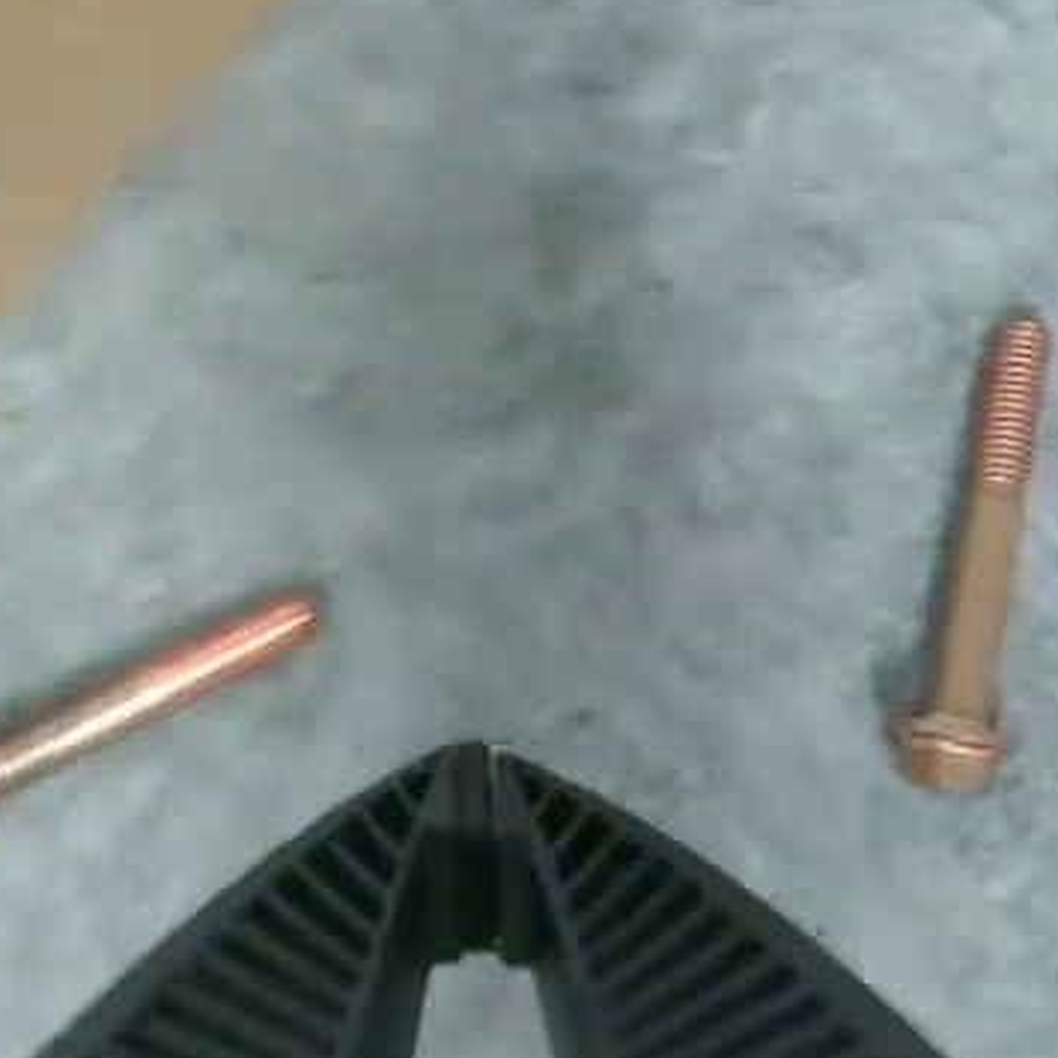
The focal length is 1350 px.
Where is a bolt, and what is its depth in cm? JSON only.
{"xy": [973, 570], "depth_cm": 17.5}
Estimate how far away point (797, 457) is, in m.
0.180
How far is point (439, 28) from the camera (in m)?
0.174
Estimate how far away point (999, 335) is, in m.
0.176
